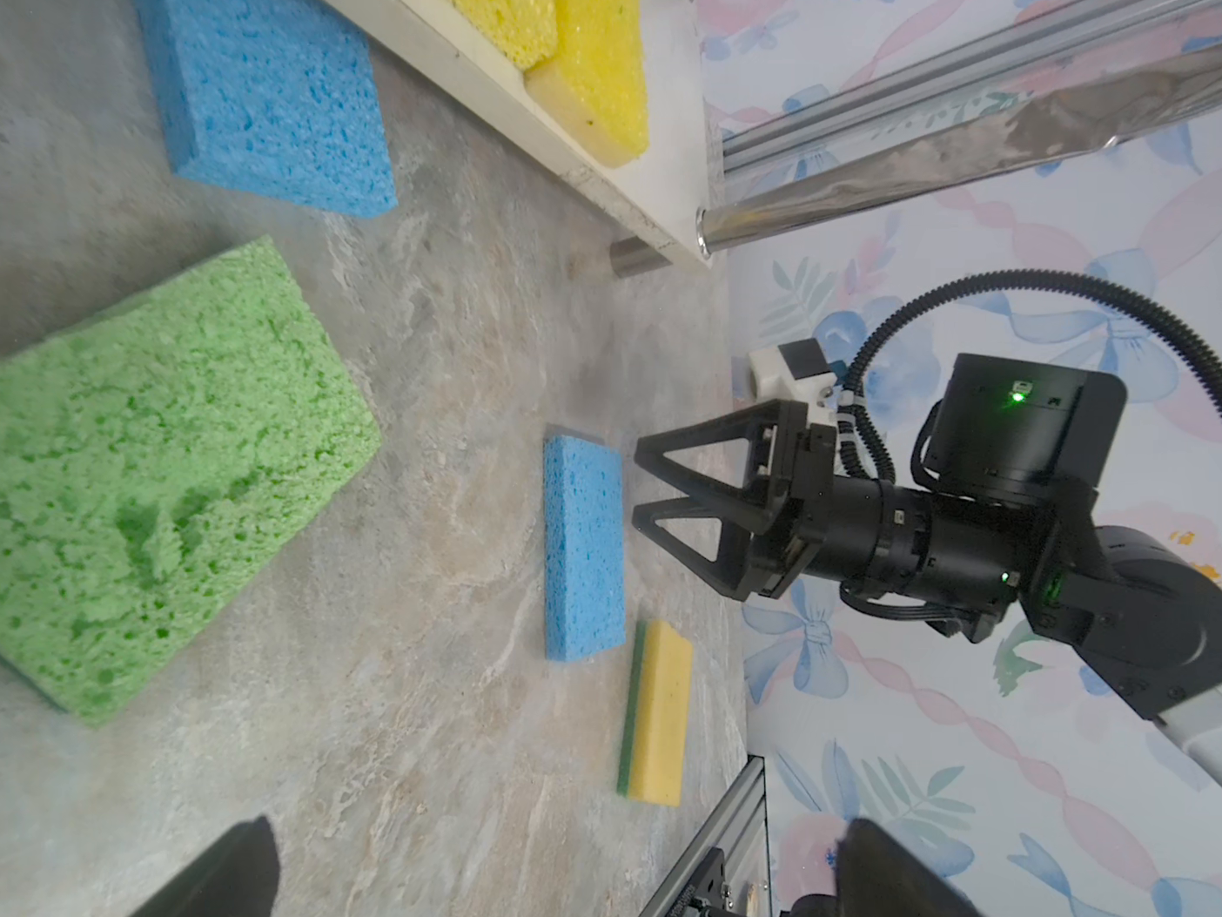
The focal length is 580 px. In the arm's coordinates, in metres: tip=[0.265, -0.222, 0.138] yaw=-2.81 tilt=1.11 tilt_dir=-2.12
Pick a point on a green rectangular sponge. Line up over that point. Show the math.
Green rectangular sponge: pixel (95, 486)
Where the gripper would land: (156, 751)
Error right in the picture ~ -0.028 m
Error up in the picture ~ 0.064 m
Picture right, in the arm's axes = (cos(yaw), sin(yaw)) = (cos(-2.81), sin(-2.81)) = (-0.946, -0.326)
Picture up, in the arm's axes = (-sin(yaw), cos(yaw)) = (0.326, -0.946)
Move = error right * picture right + error up * picture up = -0.028 * (-0.946, -0.326) + 0.064 * (0.326, -0.946) = (0.047, -0.051) m
Goal = tip + move = (0.265, -0.222) + (0.047, -0.051) = (0.312, -0.273) m
Distance to move = sqrt(0.047**2 + (-0.051)**2) = 0.069 m
Lined up to begin with (within 0.02 m)? 0.069 >= 0.02, so no
